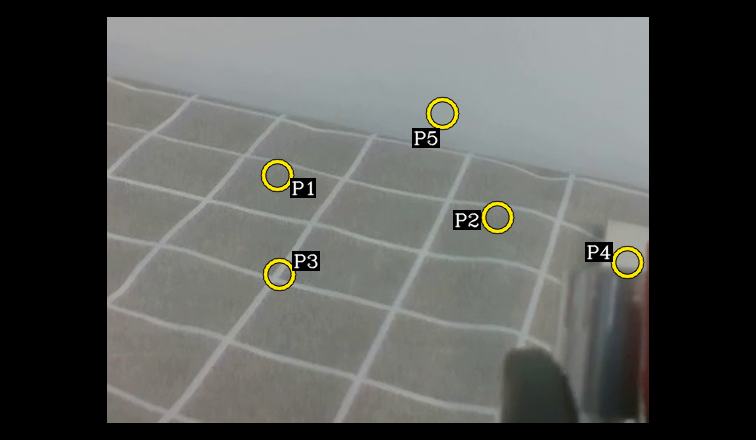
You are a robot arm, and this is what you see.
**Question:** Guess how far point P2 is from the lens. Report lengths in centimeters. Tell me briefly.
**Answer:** The estimated depth of point P2 from the camera is 39.3 cm.

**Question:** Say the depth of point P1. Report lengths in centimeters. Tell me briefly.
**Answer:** The range from the camera to point P1 is 40.5 cm.

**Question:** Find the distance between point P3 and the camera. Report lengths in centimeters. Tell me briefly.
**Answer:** Point P3 is at a depth of 34.5 cm.

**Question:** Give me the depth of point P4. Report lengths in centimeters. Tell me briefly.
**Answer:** The depth of point P4 is 36.8 cm.

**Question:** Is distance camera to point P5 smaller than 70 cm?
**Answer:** yes

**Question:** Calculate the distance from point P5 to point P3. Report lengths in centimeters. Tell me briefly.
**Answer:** The segment joining point P5 and point P3 has a length of 13.9 cm.

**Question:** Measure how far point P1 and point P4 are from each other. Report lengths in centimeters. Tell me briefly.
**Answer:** A string stretched from point P1 to point P4 would measure 15.8 cm.

